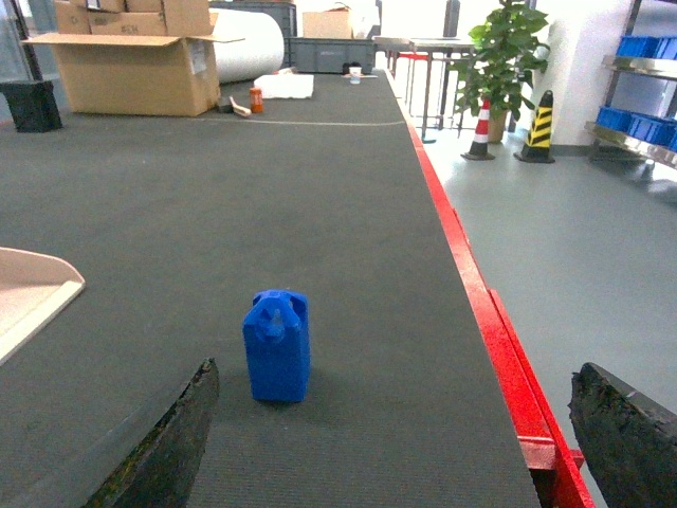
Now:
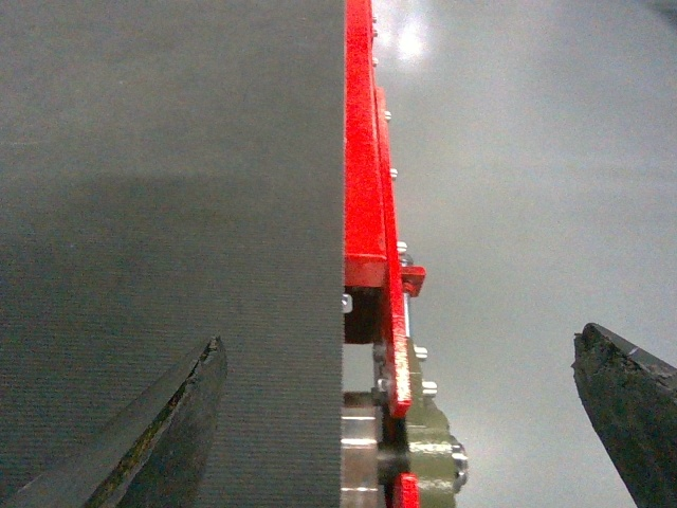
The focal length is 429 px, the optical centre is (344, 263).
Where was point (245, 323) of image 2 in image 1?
[455, 503]
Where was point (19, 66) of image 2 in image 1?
[213, 277]
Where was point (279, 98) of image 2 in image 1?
[415, 299]
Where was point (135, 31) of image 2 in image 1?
[288, 247]
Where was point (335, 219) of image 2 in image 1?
[500, 405]
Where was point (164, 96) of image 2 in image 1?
[325, 299]
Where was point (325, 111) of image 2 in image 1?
[456, 310]
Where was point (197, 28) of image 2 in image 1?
[333, 244]
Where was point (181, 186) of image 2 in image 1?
[362, 375]
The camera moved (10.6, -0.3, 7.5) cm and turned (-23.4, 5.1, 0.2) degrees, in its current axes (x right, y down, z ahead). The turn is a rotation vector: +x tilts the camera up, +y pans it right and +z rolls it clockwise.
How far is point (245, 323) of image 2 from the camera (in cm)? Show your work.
In image 1: (455, 503)
Lens distortion: small
Without the rotation = (455, 503) rotated by (23.4, -5.1, -0.2) degrees = (404, 304)
Disparity in x = 404 - 245 = 159 px
Pixels from centre = 404 - 344 = 60 px
Depth = (focal length × move right - pixels from centre × move ahead) / disparity = (429 × 10.6 - 60 × 7.5) / 159 = (4547.4 - 450) / 159 = 4097.4 / 159 = 25.8 cm
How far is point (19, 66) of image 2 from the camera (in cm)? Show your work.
In image 1: (213, 277)
Lens distortion: small
Without the rotation = (213, 277) rotated by (23.4, -5.1, -0.2) degrees = (157, 92)
Disparity in x = 157 - 19 = 138 px
Pixels from centre = 157 - 344 = -187 px
Depth = (focal length × move right - pixels from centre × move ahead) / disparity = (429 × 10.6 - (-187) × 7.5) / 138 = (4547.4 - (-1402.5)) / 138 = 5949.9 / 138 = 43.1 cm
